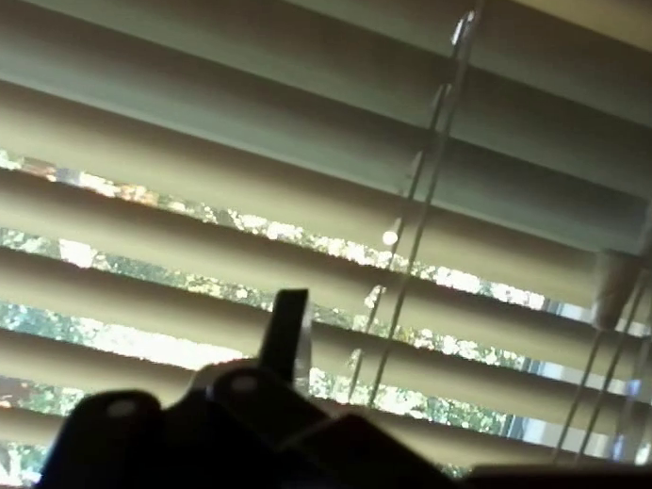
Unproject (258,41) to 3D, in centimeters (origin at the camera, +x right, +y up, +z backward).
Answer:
(-1.7, 5.3, -18.0)

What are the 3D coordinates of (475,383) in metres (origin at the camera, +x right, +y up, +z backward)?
(0.046, -0.043, -0.211)

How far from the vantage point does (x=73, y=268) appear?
0.187 meters

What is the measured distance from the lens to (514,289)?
209 millimetres

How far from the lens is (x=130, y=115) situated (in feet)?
0.589

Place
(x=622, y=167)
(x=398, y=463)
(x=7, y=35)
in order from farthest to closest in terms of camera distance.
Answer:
(x=622, y=167), (x=7, y=35), (x=398, y=463)

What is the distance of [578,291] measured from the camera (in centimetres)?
20.9

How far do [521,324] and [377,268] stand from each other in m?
0.049

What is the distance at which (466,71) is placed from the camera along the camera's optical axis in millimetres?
188

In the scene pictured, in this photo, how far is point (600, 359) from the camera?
0.708ft

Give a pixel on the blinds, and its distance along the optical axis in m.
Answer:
[136,92], 0.178 m

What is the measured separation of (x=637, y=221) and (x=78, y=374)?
16.7 centimetres

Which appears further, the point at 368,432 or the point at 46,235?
the point at 46,235

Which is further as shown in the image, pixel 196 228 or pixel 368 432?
pixel 196 228

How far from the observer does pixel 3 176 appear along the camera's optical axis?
0.583 feet

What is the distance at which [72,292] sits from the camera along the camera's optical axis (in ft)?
0.614

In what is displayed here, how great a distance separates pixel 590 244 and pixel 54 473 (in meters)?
0.162

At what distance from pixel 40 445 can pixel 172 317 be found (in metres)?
0.049
